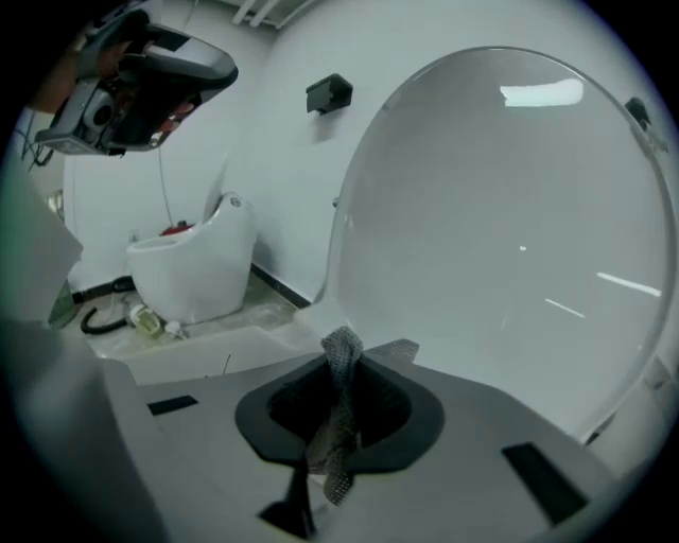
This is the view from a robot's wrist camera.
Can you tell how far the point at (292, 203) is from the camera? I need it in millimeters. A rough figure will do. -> 812
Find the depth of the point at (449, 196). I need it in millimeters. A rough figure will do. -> 128
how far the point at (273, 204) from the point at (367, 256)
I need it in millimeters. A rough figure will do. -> 981
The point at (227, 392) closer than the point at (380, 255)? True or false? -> true
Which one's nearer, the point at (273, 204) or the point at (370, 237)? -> point at (370, 237)
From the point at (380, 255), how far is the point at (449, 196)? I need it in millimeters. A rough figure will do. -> 92
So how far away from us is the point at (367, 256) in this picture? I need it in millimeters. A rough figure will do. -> 182
